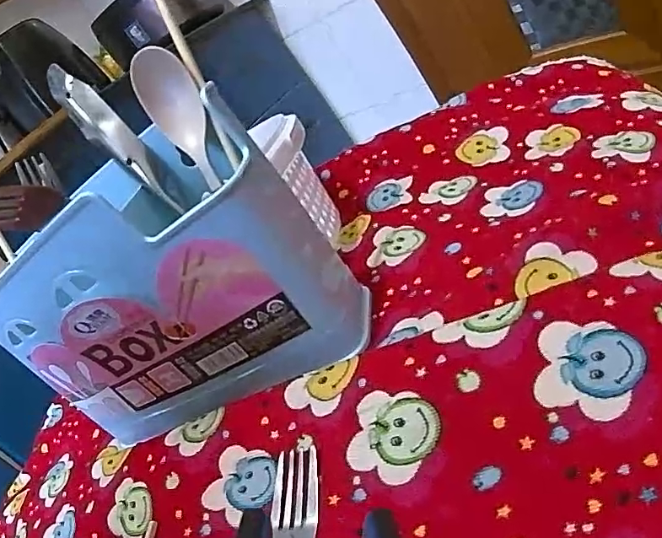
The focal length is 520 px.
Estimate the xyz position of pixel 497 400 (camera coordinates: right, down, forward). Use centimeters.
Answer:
(5.7, 4.3, 16.4)

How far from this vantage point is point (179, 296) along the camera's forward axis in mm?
228

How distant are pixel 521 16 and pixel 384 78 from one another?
0.43 meters

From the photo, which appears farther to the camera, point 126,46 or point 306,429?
point 126,46

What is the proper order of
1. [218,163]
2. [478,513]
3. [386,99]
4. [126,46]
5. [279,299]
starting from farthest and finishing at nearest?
[386,99] → [126,46] → [218,163] → [279,299] → [478,513]

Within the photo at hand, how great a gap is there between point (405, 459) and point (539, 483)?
51 mm

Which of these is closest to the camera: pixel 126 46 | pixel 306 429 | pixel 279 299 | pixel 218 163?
pixel 306 429

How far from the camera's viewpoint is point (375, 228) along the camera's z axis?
332 millimetres

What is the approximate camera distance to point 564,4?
1.07 meters

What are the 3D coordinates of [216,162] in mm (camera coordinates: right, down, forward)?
(-56, -55, 252)

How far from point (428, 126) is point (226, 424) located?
0.27m

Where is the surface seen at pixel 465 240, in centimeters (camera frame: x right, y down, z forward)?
(7.2, -1.7, 27.2)

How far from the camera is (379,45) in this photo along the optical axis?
133.7 centimetres

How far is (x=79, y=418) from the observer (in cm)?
39.0

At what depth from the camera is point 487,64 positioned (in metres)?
1.24

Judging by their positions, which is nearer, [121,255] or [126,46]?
[121,255]

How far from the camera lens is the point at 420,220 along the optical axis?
0.31 m

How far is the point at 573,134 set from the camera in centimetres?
29.0

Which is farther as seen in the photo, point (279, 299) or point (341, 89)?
point (341, 89)

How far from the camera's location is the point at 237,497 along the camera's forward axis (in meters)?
0.20

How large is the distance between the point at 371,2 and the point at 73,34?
920mm

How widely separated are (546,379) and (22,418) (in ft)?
2.32

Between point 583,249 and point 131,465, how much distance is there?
9.94 inches
